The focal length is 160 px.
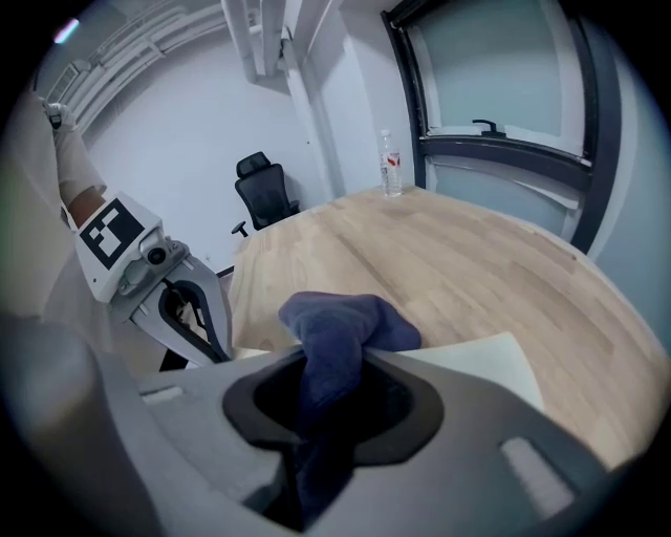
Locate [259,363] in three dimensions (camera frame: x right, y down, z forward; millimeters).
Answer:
(-40, 49, 70)

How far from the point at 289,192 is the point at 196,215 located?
1145 millimetres

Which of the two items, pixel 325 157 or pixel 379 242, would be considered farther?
pixel 325 157

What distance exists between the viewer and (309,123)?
1.072 metres

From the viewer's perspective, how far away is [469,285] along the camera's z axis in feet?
0.628

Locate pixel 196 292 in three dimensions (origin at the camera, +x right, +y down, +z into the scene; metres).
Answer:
(-0.135, 0.023, 0.123)

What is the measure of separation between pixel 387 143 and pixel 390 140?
0.017 meters

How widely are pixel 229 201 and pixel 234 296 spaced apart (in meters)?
1.716

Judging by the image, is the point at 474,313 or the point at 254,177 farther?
the point at 254,177

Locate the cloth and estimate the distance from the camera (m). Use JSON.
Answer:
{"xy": [346, 319], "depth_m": 0.099}

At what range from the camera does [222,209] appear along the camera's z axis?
1.505m

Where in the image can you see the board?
(483, 362)

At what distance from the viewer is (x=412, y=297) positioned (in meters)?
0.207

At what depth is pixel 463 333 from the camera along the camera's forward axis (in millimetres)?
148

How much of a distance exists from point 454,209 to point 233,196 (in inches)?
75.94

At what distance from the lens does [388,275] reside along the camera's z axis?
25.1cm

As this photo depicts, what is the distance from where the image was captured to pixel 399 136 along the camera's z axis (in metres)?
0.737

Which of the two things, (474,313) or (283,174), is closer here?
(474,313)

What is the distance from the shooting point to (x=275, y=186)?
4.709 ft
